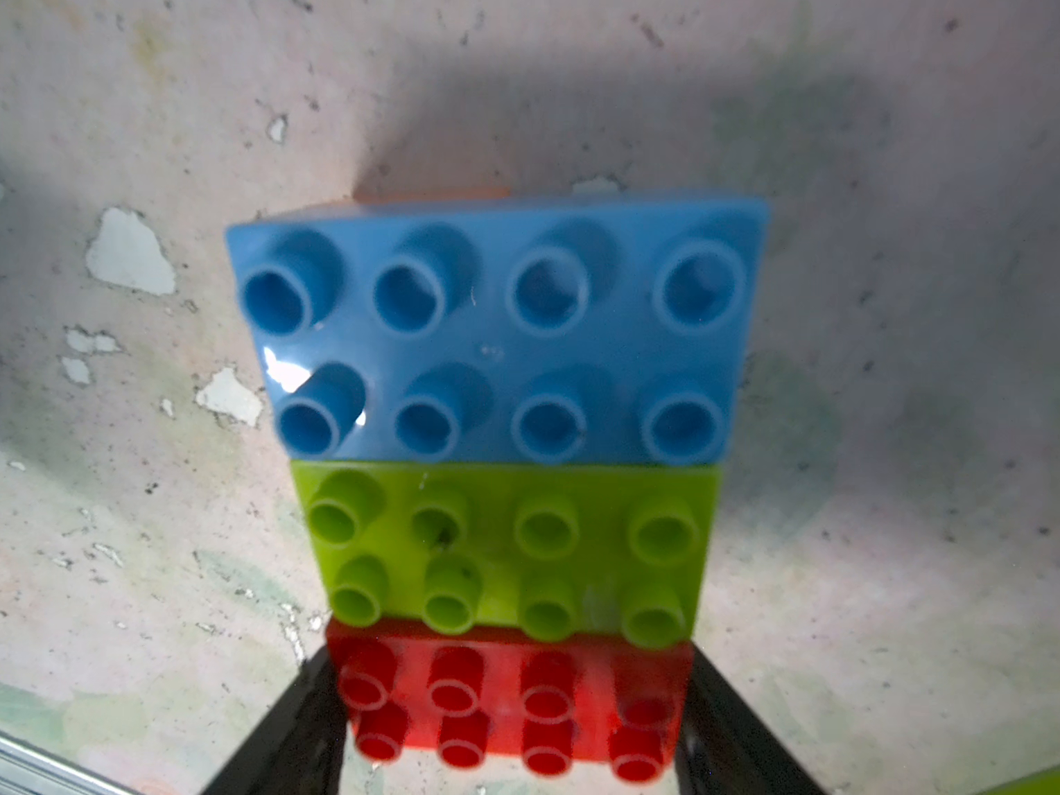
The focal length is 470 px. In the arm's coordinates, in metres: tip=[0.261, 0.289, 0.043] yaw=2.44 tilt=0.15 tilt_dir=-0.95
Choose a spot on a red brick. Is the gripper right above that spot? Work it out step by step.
Red brick: at (514, 705)
Spot straight below the gripper: (497, 659)
Gap right in the image ≈ 0.005 m
Gap up in the image ≈ 0.004 m
Image right, in the arm's axes = (cos(yaw), sin(yaw)) = (cos(2.44), sin(2.44)) = (-0.764, 0.645)
Image up, in the arm's axes = (-sin(yaw), cos(yaw)) = (-0.645, -0.764)
Move = gap right · image right + gap up · image up = 0.005 · (-0.764, 0.645) + 0.004 · (-0.645, -0.764) = (-0.006, 0.000) m
Target = tip + move = (0.261, 0.289) + (-0.006, 0.000) = (0.255, 0.289) m
Length of the move = √((-0.006)² + 0.000²) = 0.006 m
Lined up (within 0.02 m)? 0.006 < 0.02, so yes
